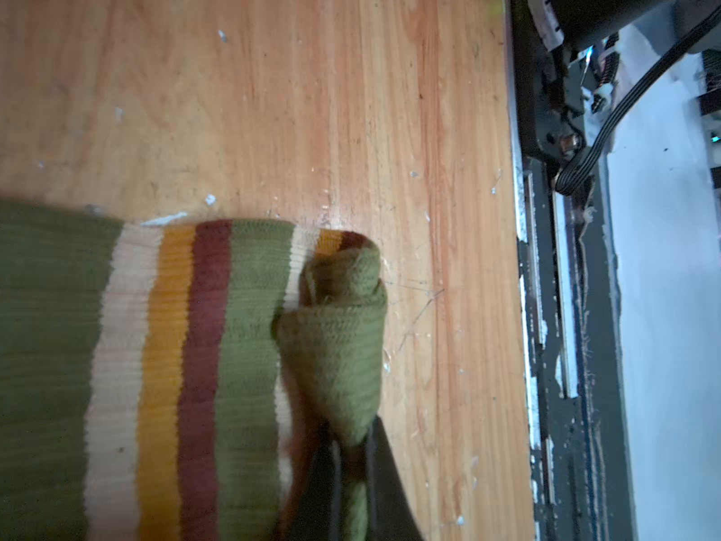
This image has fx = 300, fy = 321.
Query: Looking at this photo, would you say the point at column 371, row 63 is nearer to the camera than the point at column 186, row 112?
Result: No
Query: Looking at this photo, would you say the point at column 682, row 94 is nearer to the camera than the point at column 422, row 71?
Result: No
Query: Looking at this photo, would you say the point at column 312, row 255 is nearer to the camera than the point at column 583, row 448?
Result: Yes
